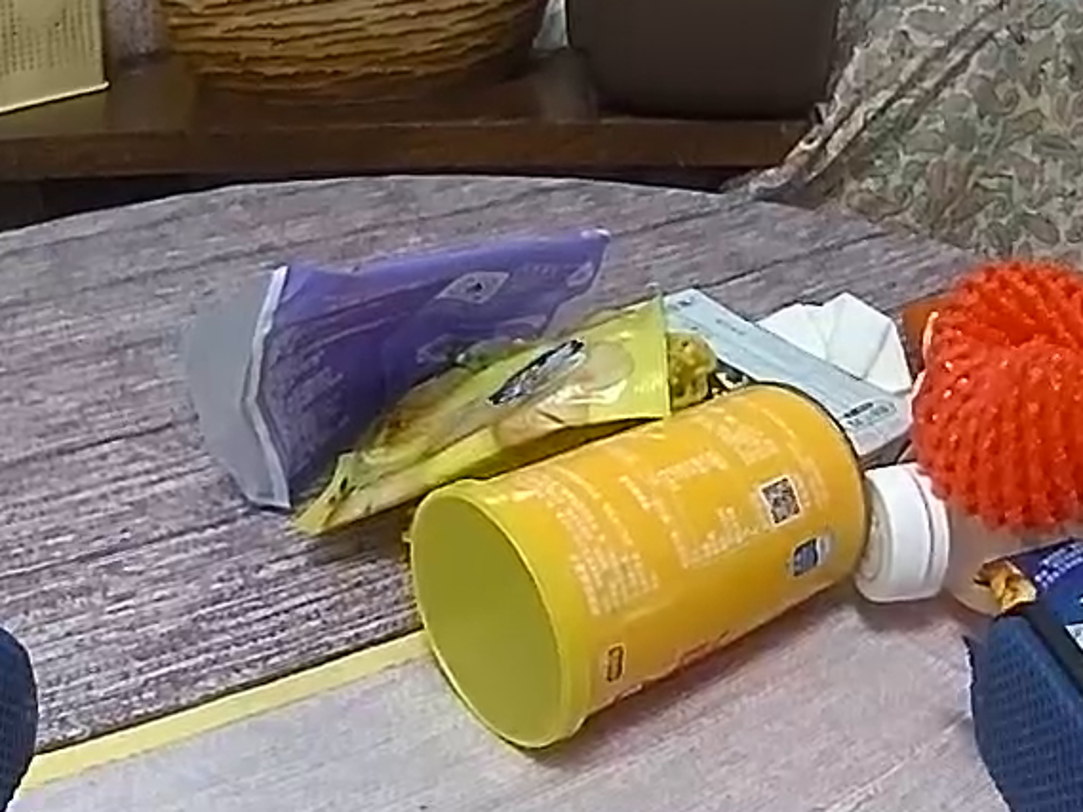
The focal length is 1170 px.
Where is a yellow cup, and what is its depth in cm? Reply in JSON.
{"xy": [579, 579], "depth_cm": 26.2}
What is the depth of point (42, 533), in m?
0.370
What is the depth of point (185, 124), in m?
0.956
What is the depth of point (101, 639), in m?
0.320
